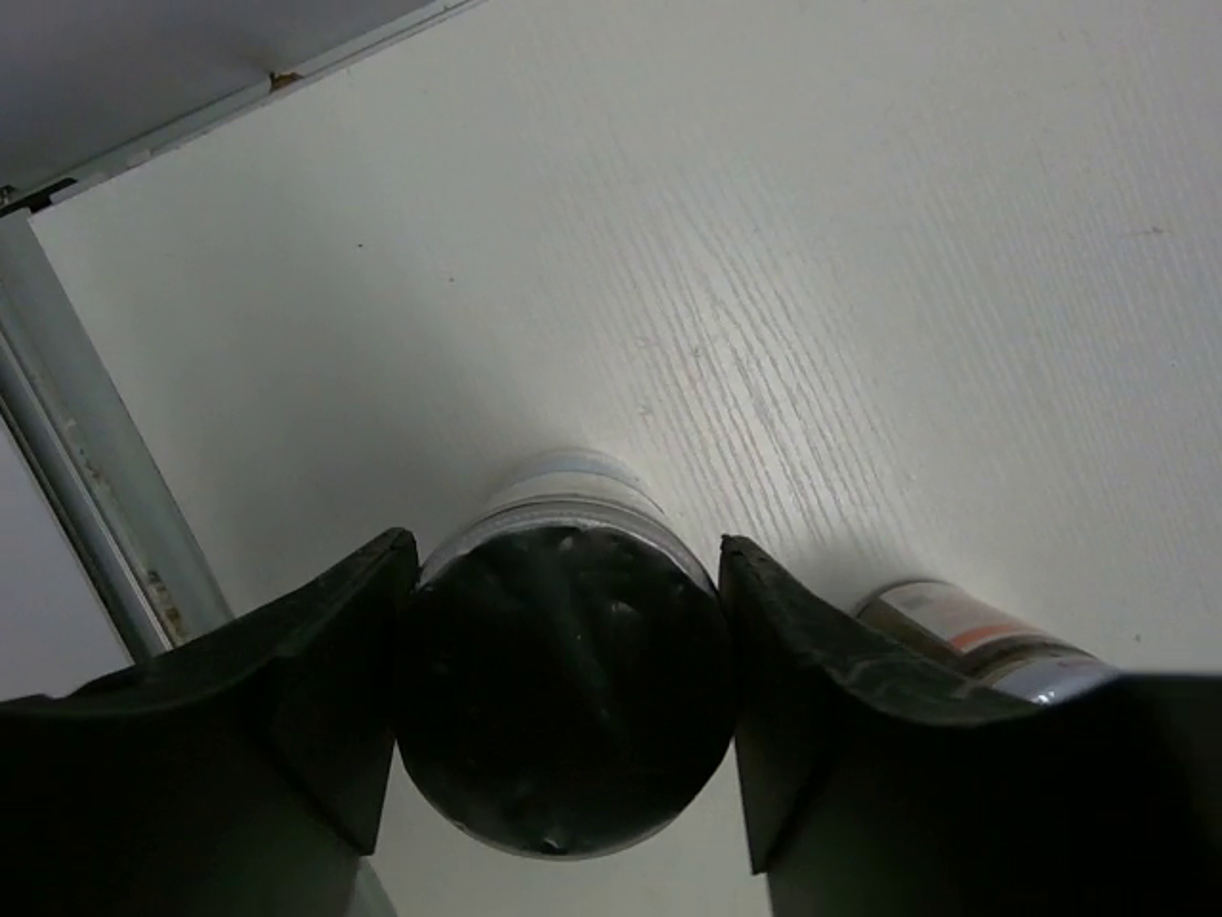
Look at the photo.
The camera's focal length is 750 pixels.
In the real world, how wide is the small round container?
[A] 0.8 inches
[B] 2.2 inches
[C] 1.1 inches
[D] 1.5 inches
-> B
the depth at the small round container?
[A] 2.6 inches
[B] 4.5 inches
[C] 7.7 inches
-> B
